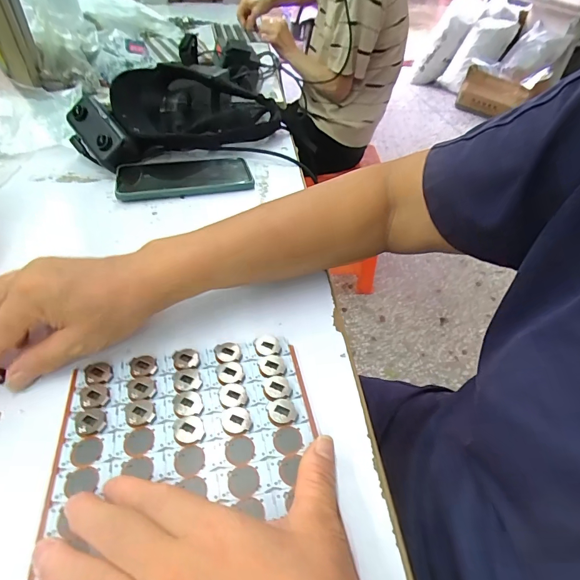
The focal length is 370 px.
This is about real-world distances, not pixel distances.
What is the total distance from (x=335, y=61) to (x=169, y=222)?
0.757 m

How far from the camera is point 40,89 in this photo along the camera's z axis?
0.579m

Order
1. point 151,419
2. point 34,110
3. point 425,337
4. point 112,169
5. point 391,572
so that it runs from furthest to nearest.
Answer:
point 425,337, point 34,110, point 112,169, point 151,419, point 391,572

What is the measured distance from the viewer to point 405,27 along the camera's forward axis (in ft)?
3.229

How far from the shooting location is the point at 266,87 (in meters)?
0.760

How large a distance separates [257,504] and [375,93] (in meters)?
1.070

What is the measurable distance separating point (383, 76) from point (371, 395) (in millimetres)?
889

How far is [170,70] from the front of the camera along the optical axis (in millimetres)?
545

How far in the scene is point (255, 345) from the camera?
282mm

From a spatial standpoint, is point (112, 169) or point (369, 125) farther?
point (369, 125)

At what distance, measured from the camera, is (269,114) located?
0.588 meters

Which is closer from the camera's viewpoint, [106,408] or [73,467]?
[73,467]

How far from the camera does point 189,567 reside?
0.515ft

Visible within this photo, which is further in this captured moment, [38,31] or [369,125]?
[369,125]

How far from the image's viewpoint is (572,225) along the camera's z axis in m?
0.202

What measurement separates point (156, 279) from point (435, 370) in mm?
1123

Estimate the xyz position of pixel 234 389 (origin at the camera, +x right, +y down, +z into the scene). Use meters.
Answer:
(-0.038, 0.068, 0.257)

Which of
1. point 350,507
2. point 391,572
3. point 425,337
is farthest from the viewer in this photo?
point 425,337

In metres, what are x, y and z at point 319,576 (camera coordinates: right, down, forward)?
(0.012, 0.117, 0.152)

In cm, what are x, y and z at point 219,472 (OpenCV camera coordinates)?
(-4.2, 10.8, 22.1)

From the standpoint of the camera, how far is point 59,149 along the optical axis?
0.499 metres

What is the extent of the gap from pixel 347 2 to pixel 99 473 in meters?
1.050

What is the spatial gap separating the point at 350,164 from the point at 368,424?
1.040 m
